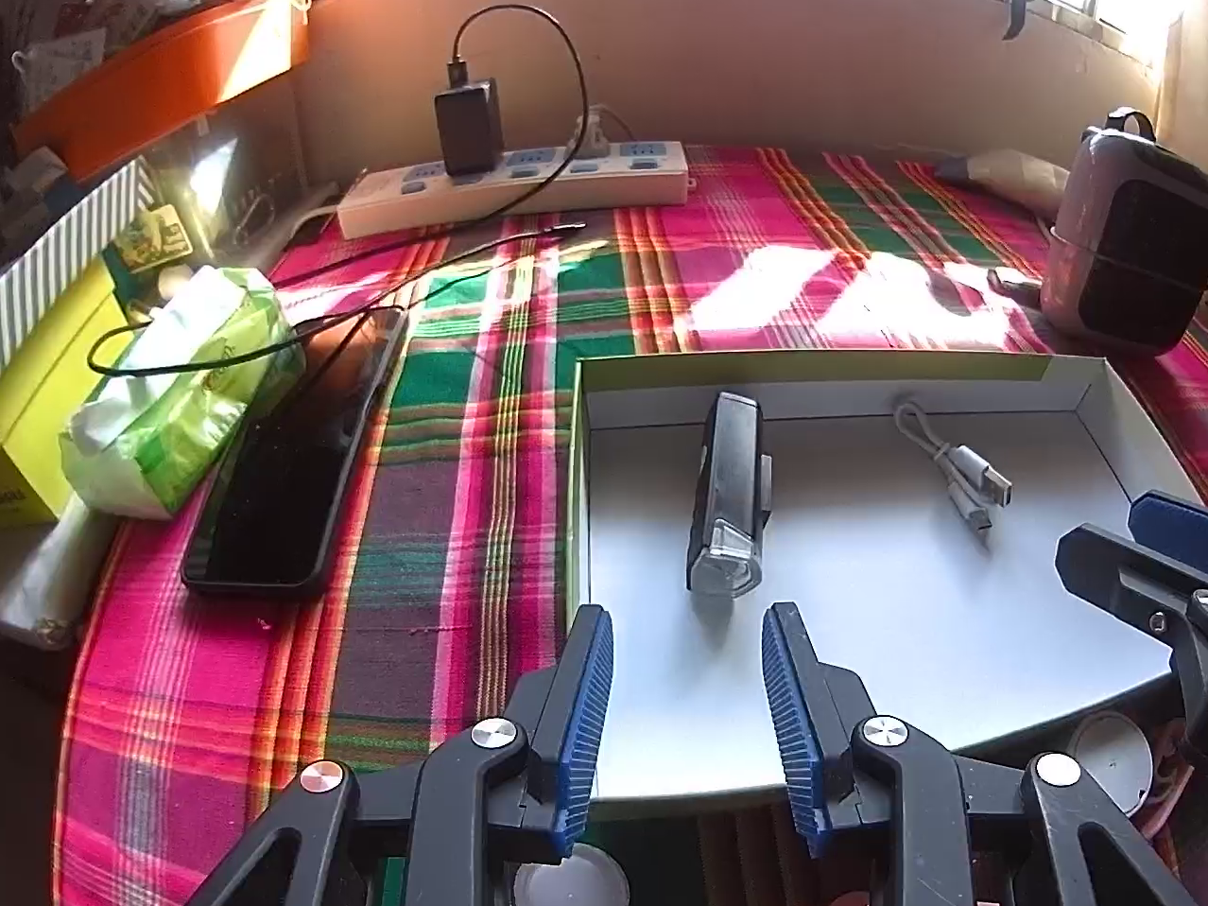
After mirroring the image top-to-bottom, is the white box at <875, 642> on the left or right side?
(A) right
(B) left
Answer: A
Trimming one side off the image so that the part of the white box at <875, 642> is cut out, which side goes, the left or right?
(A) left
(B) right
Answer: B
